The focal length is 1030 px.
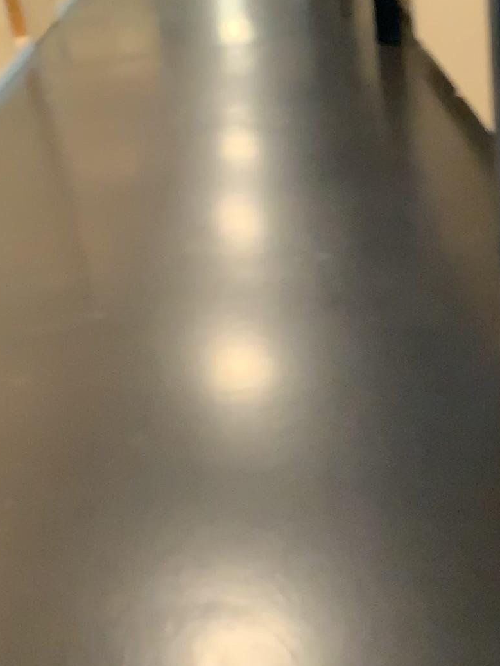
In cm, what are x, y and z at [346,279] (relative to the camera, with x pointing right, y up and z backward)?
(30, 16, -316)

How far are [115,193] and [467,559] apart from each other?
104 inches

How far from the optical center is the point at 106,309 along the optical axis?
3247 millimetres

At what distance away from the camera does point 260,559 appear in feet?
6.82

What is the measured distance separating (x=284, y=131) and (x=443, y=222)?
4.58 feet

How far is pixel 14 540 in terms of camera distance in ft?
7.42

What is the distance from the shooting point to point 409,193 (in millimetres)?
3704

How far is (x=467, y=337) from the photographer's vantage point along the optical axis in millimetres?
2726

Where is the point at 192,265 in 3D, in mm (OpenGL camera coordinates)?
(-189, 225, -3442)

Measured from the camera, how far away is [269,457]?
2387 mm

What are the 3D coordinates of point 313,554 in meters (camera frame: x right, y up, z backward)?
(0.13, -0.44, -2.07)

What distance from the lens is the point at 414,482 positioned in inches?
87.4

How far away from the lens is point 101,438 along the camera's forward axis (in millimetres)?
2568

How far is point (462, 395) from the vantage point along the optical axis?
249 cm
